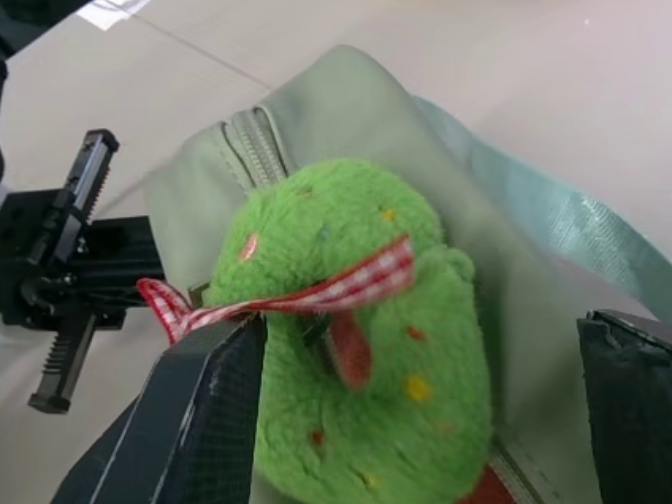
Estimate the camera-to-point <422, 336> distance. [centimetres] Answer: Approximately 10.0 cm
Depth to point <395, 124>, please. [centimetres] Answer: Approximately 15.3 cm
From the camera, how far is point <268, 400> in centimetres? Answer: Approximately 11.0 cm
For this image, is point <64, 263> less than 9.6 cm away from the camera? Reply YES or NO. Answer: NO
